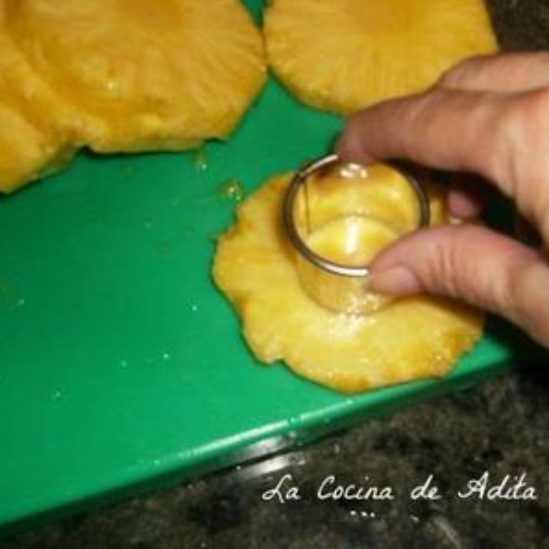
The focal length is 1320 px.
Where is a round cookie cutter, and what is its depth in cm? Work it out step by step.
Location: (326, 268)
Edge pixels: (320, 304), (370, 165)
Apparent size = √((370 − 320)² + (304 − 165)²) = 148 px
Physical size ≈ 4.8 cm
Distance = focal length × physical size / apparent size = 1320 × 4.8 / 148 = 42.8 cm
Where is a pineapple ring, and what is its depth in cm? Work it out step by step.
Location: (324, 329)
Edge pixels: (215, 256), (450, 368)
Apparent size = √((450 − 215)² + (368 − 256)²) = 260 px
Physical size ≈ 8.8 cm
Distance = focal length × physical size / apparent size = 1320 × 8.8 / 260 = 44.7 cm
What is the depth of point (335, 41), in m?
0.487
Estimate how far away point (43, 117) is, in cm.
44.0
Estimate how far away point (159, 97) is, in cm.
44.8
